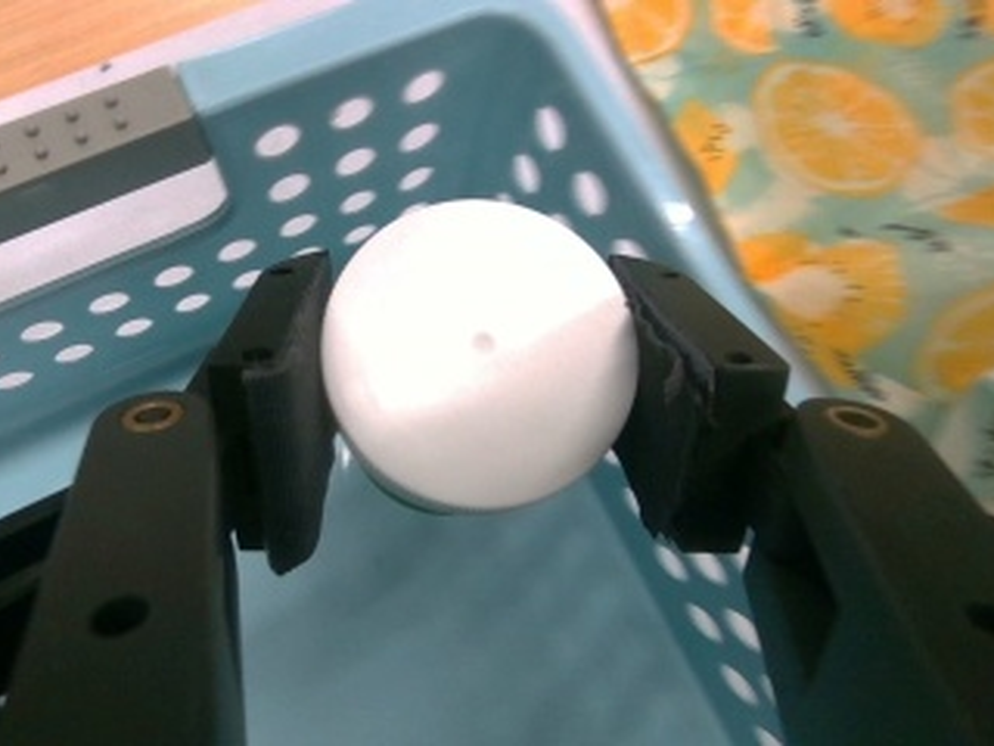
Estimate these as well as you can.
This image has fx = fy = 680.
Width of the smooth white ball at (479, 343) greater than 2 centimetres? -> Yep.
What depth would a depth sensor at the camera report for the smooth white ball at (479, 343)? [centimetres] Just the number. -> 9.3
